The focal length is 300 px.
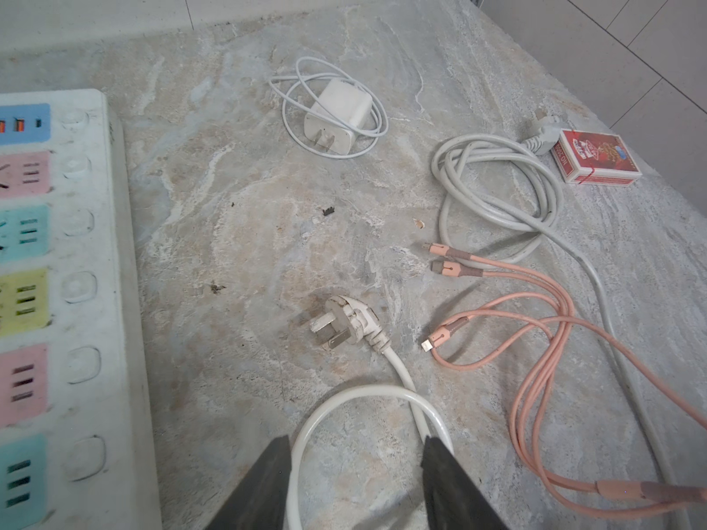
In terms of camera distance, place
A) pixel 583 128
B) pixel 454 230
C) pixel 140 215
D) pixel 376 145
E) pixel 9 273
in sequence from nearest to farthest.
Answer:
pixel 9 273, pixel 140 215, pixel 454 230, pixel 376 145, pixel 583 128

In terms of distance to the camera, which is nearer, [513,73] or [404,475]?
[404,475]

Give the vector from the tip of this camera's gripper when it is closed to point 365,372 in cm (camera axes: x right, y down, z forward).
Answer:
(0.8, 1.5, 11.2)

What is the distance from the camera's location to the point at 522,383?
0.201 meters

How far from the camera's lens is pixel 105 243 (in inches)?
7.15

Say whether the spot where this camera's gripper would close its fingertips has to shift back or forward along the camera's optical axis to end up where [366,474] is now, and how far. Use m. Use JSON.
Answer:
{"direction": "forward", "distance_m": 0.085}

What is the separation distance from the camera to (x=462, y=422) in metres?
0.200

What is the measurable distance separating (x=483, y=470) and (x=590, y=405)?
10.7cm

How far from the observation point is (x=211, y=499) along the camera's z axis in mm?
158

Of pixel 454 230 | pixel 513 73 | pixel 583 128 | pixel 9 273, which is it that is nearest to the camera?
pixel 9 273

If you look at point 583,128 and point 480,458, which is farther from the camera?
point 583,128

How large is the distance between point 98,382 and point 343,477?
0.141m

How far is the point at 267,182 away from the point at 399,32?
0.299 m

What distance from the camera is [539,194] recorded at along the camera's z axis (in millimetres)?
312

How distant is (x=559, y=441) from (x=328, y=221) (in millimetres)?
234

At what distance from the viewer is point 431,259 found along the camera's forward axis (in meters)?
0.257

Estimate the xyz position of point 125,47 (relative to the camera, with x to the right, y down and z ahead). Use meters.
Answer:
(-0.222, -0.197, 0.303)

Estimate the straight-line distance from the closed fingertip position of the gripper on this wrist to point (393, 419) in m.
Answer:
0.113

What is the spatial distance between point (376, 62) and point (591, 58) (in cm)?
33.7

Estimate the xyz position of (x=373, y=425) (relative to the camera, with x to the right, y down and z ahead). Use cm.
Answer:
(1.3, 9.9, 19.0)

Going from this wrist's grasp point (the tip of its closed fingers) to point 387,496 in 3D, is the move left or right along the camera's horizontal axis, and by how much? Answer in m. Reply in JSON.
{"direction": "right", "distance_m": 0.020}

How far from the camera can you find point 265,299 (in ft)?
0.704

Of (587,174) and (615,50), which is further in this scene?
(615,50)

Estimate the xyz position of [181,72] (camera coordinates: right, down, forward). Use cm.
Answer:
(-16.8, -17.5, 30.2)

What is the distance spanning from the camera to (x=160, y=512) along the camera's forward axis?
0.148 meters

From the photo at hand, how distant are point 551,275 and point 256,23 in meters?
0.411

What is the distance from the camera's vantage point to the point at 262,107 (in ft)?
0.984
